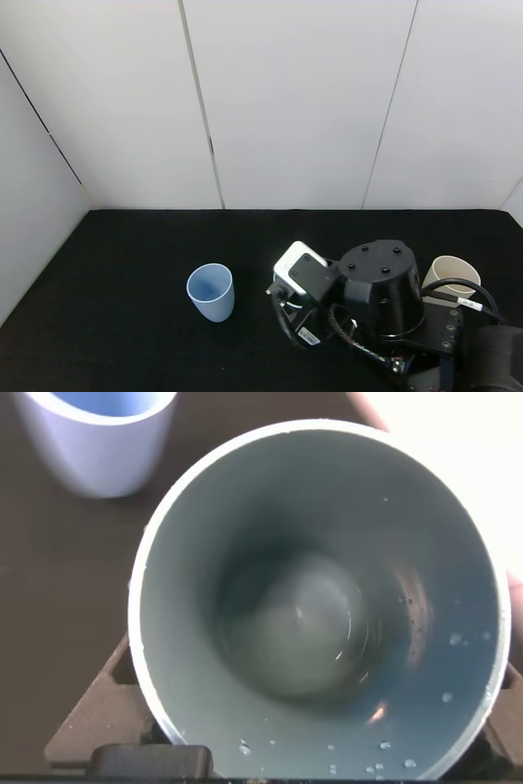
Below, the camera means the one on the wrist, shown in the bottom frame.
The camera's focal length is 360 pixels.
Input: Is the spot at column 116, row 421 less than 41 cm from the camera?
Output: Yes.
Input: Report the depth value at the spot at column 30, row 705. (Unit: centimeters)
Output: About 22.0 cm.
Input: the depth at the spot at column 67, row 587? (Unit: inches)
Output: About 9.6 in.
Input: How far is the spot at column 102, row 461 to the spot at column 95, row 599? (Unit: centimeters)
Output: About 9.3 cm.
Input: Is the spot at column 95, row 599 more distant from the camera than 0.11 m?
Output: Yes.
